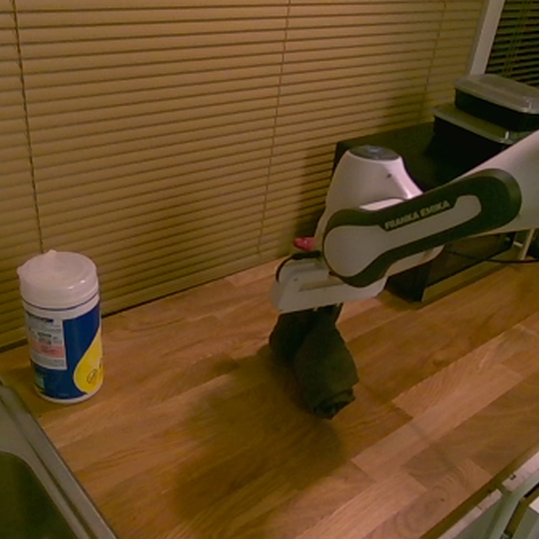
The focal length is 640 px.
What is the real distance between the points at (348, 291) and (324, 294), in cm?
4.5
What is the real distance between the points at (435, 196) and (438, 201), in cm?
0.7
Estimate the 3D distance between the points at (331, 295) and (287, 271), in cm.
9.6
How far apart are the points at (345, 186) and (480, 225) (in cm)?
22.9
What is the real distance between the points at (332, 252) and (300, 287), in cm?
16.1
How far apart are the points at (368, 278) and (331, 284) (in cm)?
19.5
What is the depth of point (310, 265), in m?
0.924
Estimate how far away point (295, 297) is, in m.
0.935
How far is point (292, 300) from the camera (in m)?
0.936
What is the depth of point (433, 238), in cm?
69.0
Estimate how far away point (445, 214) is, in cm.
67.5
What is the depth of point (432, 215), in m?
0.685
